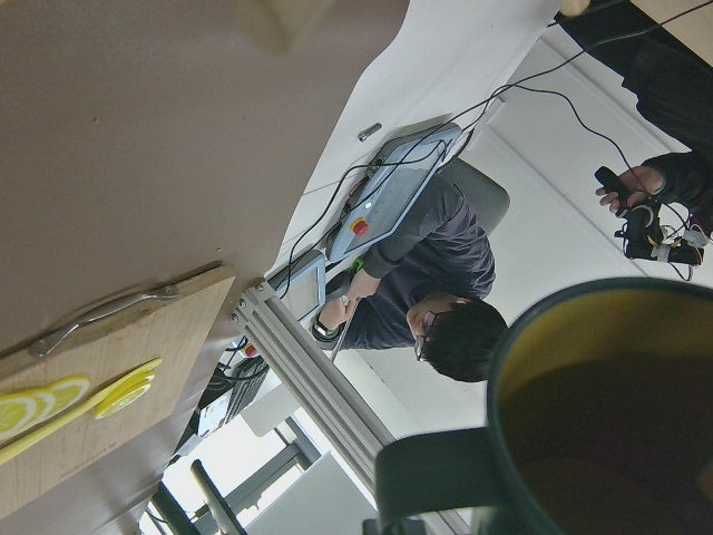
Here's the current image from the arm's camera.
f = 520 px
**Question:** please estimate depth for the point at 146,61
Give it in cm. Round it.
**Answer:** approximately 25cm

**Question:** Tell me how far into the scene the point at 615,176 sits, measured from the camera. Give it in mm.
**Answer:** approximately 1104mm

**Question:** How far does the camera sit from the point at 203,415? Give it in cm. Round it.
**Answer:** approximately 110cm

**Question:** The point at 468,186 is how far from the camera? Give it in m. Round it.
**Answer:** approximately 1.56m

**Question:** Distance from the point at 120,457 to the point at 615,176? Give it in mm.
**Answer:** approximately 1073mm

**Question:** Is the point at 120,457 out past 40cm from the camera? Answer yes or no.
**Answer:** yes

